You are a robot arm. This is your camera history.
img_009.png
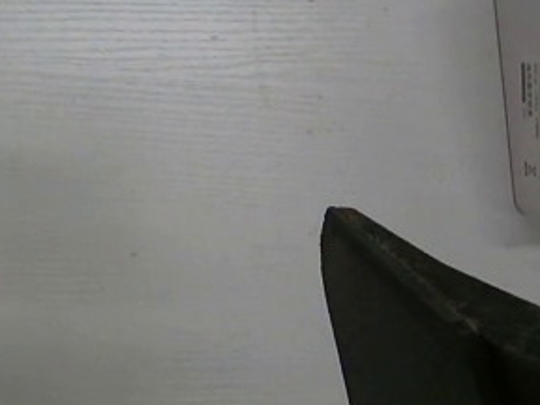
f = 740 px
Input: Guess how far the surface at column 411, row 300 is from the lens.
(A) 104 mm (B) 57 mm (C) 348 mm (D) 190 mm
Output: A
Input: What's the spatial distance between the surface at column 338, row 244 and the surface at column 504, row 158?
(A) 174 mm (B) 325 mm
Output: B
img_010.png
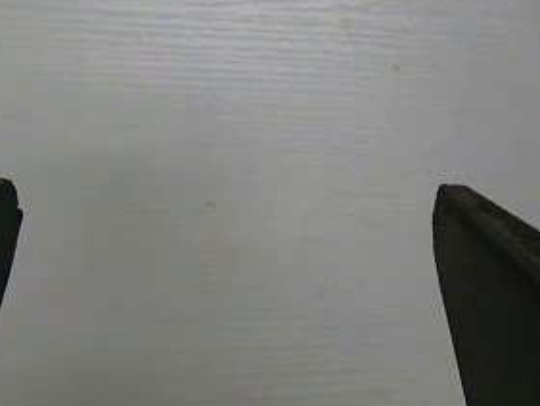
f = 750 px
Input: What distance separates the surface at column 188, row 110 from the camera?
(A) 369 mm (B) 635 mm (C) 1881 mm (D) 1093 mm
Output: A
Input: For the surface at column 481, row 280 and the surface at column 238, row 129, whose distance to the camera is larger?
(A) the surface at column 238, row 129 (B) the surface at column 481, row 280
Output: A
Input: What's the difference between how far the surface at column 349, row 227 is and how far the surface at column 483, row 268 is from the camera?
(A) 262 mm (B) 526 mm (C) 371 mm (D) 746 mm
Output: A
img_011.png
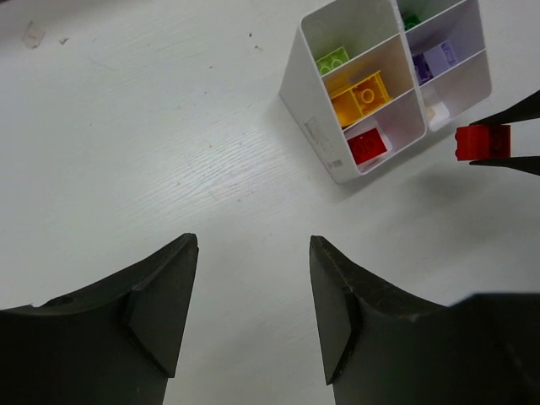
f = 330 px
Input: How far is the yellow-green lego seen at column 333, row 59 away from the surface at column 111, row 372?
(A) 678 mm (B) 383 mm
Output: B
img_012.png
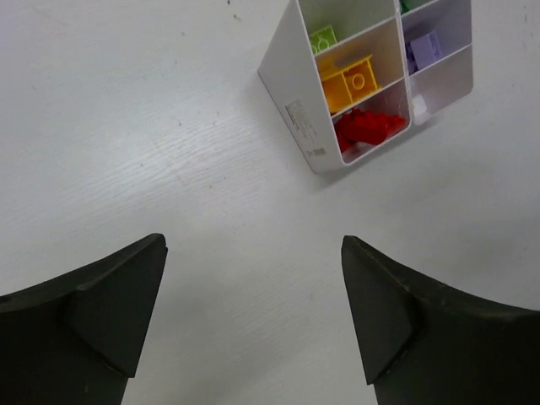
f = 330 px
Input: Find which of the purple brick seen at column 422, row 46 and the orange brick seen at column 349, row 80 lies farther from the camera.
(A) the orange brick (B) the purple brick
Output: B
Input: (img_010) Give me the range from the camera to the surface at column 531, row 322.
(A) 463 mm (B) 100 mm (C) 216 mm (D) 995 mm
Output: B
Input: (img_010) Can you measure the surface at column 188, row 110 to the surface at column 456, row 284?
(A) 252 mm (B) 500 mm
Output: A
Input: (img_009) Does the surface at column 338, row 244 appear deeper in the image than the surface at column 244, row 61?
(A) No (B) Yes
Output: A
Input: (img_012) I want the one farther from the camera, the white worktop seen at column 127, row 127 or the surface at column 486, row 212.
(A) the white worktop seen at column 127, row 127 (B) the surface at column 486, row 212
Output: B
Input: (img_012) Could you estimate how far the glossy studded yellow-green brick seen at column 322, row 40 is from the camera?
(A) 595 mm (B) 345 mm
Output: B
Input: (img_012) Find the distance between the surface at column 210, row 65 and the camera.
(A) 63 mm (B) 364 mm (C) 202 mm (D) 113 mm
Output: B
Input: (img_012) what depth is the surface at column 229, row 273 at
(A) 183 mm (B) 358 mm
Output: B
